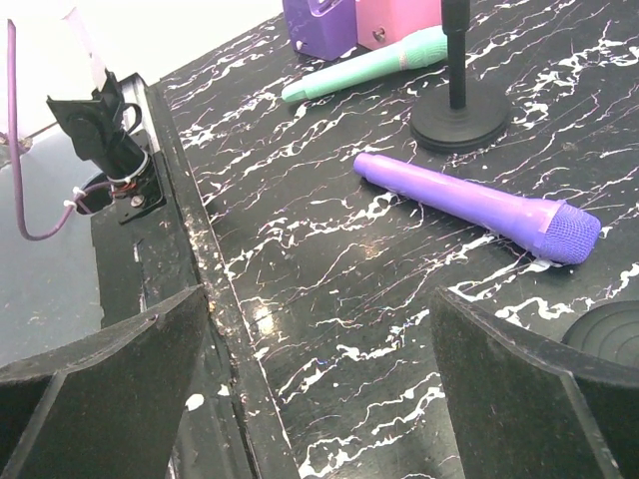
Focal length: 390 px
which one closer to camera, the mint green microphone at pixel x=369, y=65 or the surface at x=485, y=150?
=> The surface at x=485, y=150
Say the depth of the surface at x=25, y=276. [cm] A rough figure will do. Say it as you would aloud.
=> Fifty-two centimetres
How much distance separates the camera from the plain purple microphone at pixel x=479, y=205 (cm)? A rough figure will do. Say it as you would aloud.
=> Thirty-four centimetres
